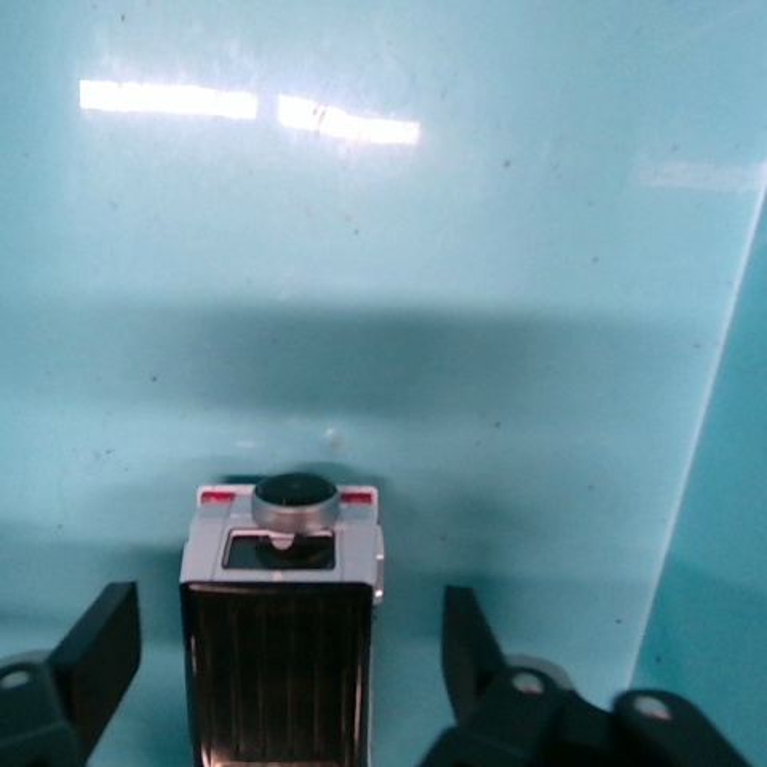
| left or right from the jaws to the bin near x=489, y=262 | right |
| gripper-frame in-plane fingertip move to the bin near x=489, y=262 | right by 54 millimetres, up by 93 millimetres |
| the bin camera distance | 175 millimetres |
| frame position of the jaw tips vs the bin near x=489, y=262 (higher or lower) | lower |
